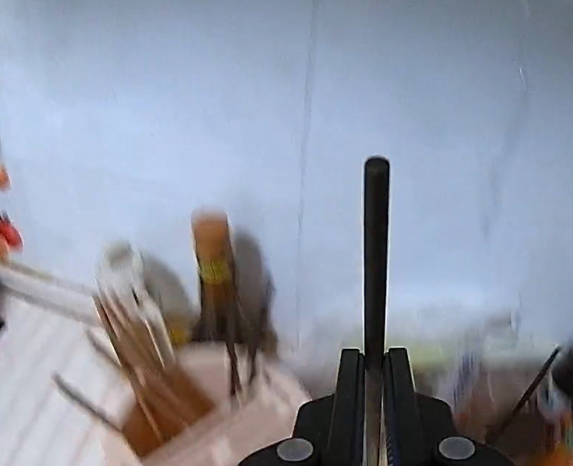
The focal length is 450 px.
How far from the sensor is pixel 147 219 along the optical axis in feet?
1.480

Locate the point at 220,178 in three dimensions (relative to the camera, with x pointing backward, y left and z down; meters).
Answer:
(-0.397, 0.060, -0.049)

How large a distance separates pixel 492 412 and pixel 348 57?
1.066 feet

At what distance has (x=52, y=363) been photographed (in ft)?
1.660

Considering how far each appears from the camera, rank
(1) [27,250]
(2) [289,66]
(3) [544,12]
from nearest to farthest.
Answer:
(3) [544,12] < (2) [289,66] < (1) [27,250]

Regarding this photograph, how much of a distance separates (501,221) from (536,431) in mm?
198

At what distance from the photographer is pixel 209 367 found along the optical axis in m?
0.298

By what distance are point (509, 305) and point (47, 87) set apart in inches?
19.99

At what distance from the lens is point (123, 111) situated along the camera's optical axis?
15.03 inches

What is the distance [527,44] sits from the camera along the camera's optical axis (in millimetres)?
258

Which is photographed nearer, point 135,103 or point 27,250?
point 135,103

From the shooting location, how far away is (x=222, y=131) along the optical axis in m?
0.368

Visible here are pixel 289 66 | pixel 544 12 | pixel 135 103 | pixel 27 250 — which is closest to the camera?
pixel 544 12

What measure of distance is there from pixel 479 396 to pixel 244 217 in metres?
0.277

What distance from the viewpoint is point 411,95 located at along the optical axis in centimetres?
30.7

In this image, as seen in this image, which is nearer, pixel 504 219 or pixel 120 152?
pixel 504 219

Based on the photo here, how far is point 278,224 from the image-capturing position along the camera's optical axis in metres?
0.410

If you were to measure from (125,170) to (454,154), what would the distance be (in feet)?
1.005

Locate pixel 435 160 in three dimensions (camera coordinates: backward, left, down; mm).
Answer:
(-331, -115, -57)

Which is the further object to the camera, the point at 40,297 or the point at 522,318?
the point at 40,297

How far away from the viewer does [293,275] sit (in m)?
0.441

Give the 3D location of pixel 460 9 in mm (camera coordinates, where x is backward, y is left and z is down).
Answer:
(-260, -112, -155)

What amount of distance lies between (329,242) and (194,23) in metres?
0.224
